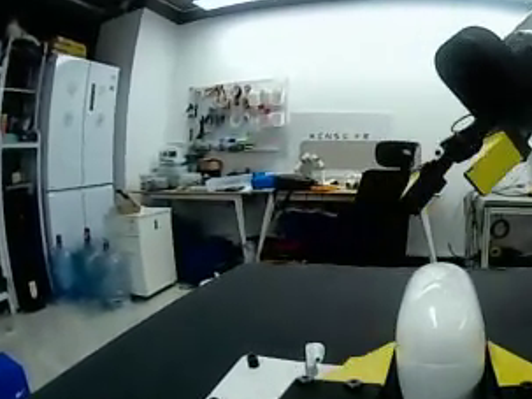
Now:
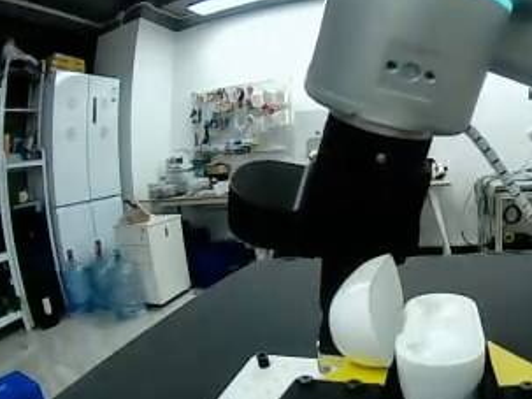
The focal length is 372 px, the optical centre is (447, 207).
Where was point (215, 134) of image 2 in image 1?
[209, 130]
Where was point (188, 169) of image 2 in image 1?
[181, 163]
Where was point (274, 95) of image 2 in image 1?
[271, 95]
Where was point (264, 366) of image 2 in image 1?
[253, 366]
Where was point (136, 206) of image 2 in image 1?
[127, 196]
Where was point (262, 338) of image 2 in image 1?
[255, 338]
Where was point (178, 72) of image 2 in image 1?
[177, 65]
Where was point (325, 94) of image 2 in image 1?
moved
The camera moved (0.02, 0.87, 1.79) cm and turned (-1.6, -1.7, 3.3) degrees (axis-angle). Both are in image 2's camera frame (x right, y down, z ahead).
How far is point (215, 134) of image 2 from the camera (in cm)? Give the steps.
Same point in image 1: (209, 130)
Lens distortion: too large to triangulate
Depth: about 297.0 cm
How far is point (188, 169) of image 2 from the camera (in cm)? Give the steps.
Same point in image 1: (181, 163)
Lens distortion: too large to triangulate
Depth: about 279.7 cm
